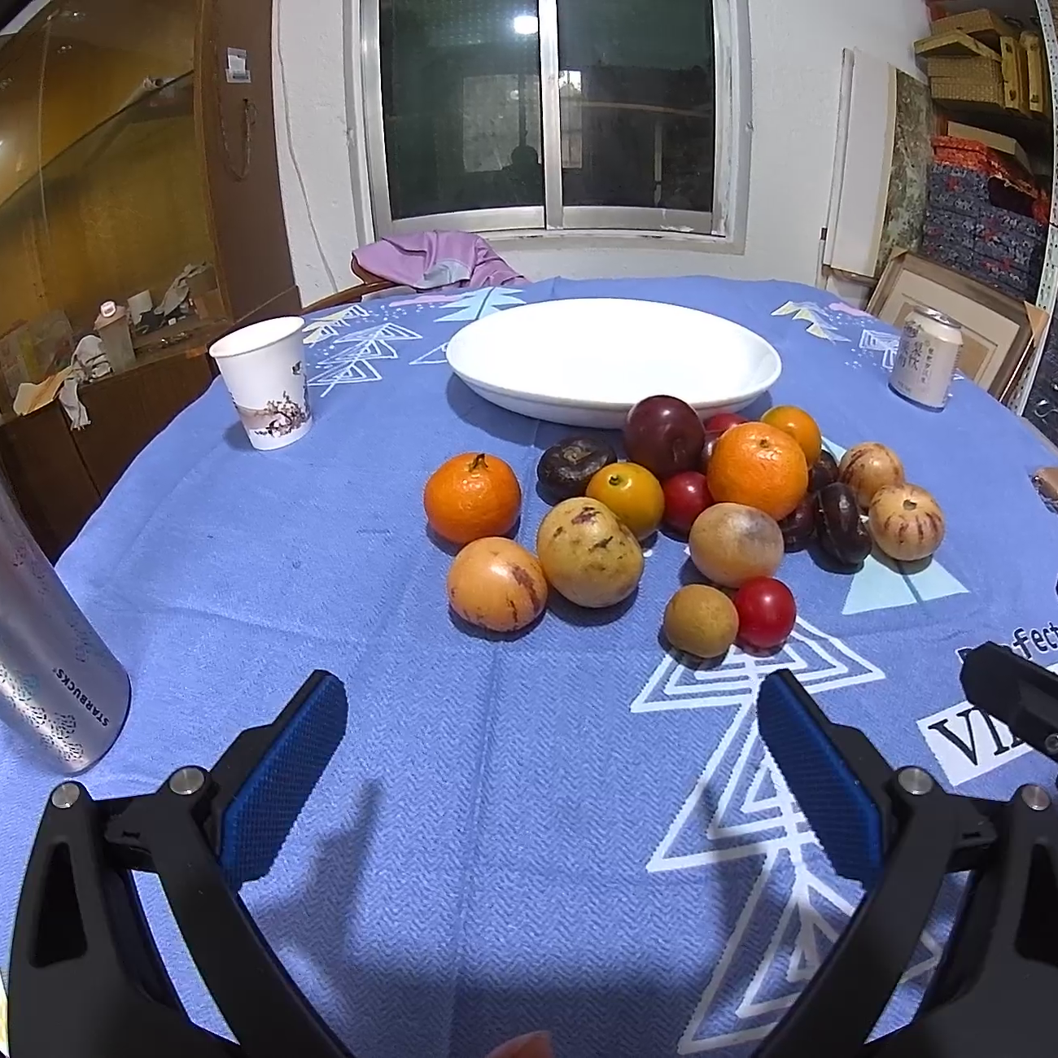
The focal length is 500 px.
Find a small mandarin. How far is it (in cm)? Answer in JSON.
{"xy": [471, 497], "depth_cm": 22.0}
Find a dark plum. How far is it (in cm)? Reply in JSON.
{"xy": [662, 424], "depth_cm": 22.5}
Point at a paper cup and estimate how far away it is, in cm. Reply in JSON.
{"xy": [266, 381], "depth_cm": 29.1}
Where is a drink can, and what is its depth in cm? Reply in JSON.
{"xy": [923, 356], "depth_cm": 34.6}
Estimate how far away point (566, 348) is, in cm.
42.2
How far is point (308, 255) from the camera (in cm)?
121.8
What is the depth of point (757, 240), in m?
1.274
